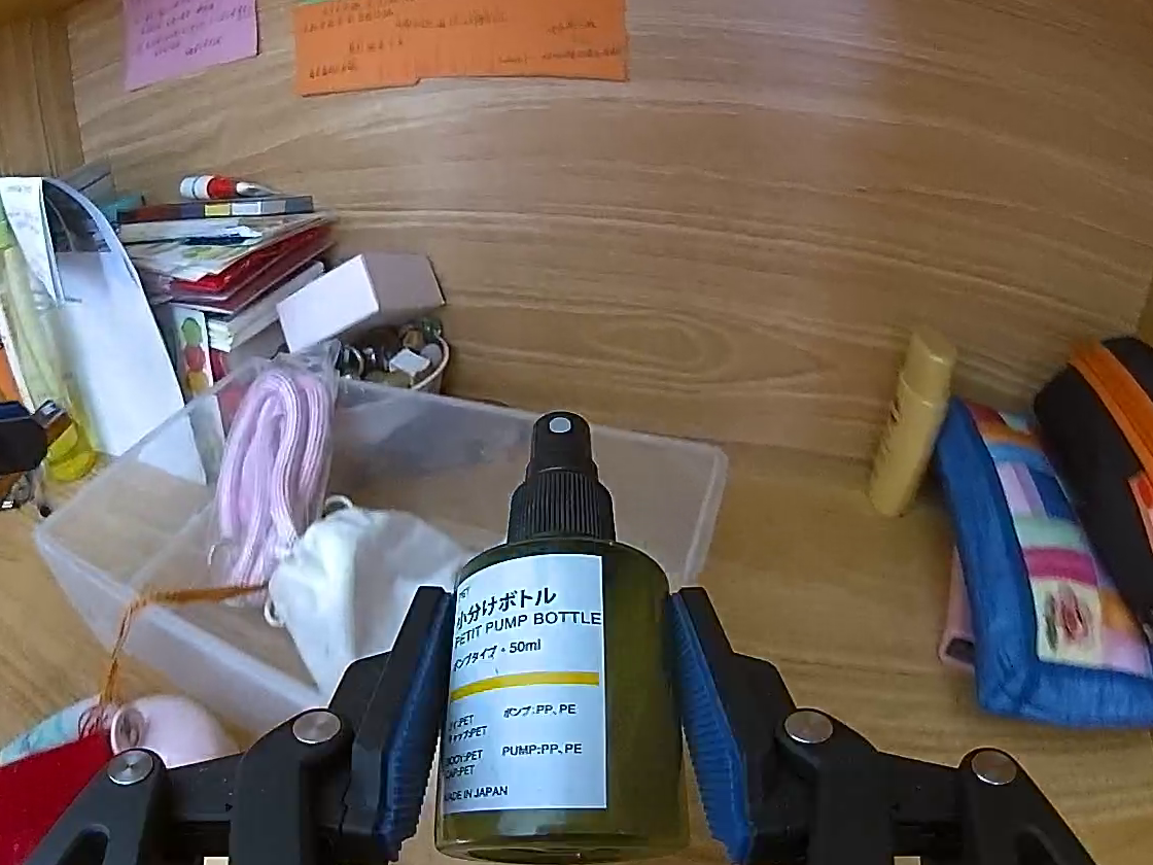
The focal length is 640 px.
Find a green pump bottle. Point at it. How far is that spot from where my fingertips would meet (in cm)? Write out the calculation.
Where the fingertips would meet: pixel (561, 624), depth ≈ 12.9 cm
Green pump bottle: pixel (557, 692), depth ≈ 8.7 cm
Forward = object depth − fingertip depth = 8.7 − 12.9 = -4.2 cm
Right of the fingertips ≈ -0.1 cm
Down from the fingertips ≈ -0.2 cm
Distance = √(forward² + right² + down²) = √((-4.2)² + (-0.1)² + (-0.2)²) = 4.2 cm
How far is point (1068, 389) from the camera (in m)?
0.240
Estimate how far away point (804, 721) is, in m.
0.074
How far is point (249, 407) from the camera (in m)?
0.302
